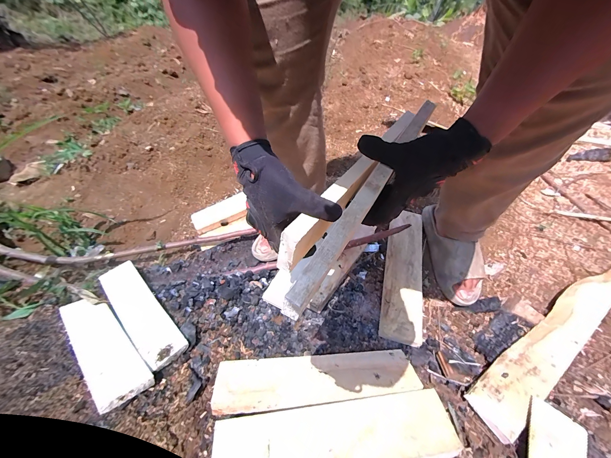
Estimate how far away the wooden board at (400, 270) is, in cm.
67.6
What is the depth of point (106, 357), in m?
0.588
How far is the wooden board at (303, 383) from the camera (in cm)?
50.0
